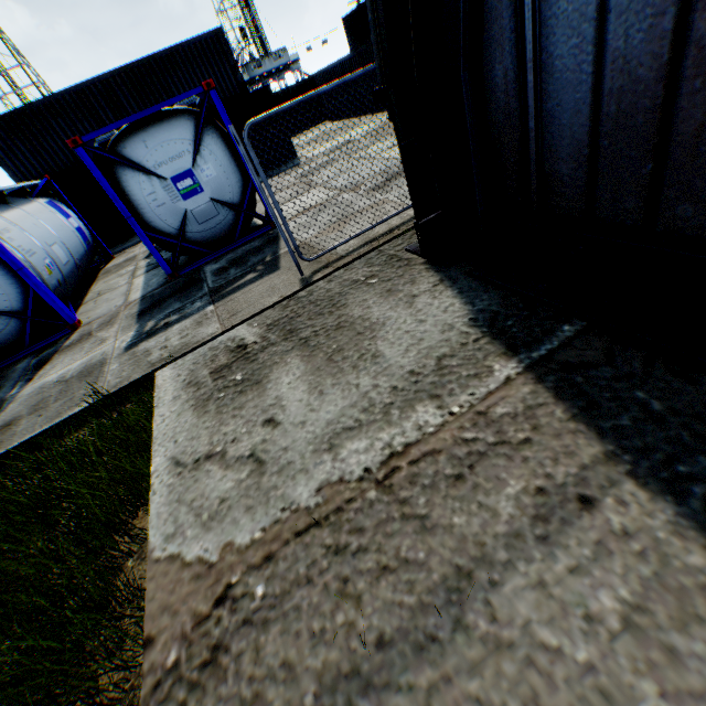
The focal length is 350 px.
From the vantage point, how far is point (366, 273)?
3.94 meters

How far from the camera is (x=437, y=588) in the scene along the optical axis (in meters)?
1.48

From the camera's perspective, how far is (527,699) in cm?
116

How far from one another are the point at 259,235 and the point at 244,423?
7027mm

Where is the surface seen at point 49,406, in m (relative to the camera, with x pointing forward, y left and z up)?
(5.36, 4.61, -0.81)

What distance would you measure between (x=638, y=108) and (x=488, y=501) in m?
2.10

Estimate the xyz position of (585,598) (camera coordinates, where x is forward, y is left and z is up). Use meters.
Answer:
(1.30, -0.85, -0.90)

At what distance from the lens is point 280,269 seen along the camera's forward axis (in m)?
6.39

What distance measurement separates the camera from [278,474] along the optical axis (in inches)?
87.4

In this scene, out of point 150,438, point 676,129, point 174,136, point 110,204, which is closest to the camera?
point 676,129

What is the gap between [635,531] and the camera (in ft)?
4.58

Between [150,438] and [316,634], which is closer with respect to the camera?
[316,634]

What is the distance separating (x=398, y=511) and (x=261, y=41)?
75.4 meters

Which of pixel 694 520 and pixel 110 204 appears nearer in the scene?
pixel 694 520

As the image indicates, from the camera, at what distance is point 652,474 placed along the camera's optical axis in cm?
152

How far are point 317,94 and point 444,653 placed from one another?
5819 mm

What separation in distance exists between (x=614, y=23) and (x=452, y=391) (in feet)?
6.55

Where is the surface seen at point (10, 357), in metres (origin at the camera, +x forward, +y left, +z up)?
(7.73, 7.50, -0.11)

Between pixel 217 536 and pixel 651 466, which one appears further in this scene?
pixel 217 536

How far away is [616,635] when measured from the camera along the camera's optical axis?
1.20 metres

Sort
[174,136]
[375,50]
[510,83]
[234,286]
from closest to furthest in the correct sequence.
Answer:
[510,83] → [375,50] → [234,286] → [174,136]

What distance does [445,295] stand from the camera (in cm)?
309

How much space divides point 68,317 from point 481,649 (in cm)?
963
